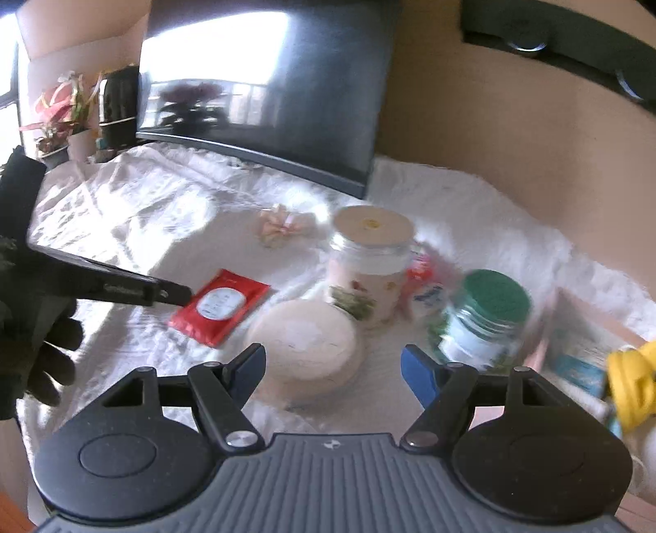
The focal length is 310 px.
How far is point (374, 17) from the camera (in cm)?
23.5
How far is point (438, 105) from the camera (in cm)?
35.4
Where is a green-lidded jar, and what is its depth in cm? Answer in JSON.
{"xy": [479, 328], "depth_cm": 21.2}
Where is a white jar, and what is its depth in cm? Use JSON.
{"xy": [372, 239], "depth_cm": 23.6}
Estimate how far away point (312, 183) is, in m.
0.448
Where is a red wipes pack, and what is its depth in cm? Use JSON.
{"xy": [212, 313], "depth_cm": 28.2}
